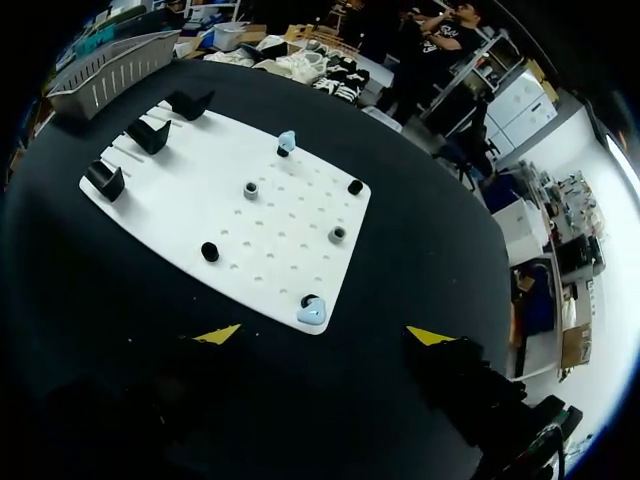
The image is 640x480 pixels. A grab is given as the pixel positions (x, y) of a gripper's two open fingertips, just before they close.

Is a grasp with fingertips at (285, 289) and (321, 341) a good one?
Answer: Yes

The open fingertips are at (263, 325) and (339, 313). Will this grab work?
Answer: Yes

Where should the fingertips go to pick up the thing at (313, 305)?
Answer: [[289, 294], [318, 336]]

